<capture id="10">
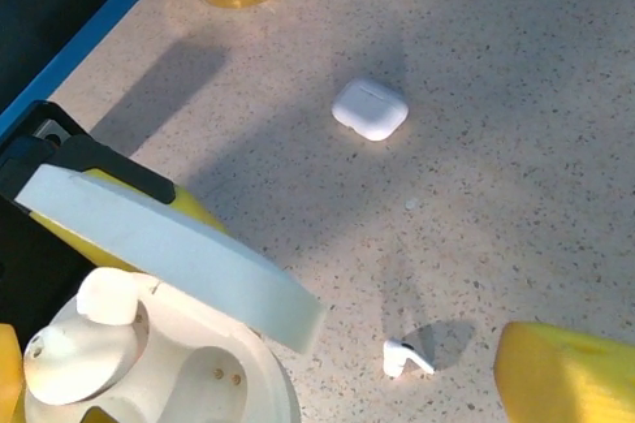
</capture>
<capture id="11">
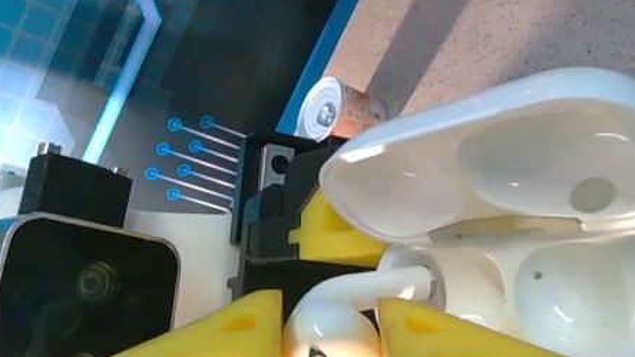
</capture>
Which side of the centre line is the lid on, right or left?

right

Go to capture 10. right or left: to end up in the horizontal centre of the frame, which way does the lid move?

right

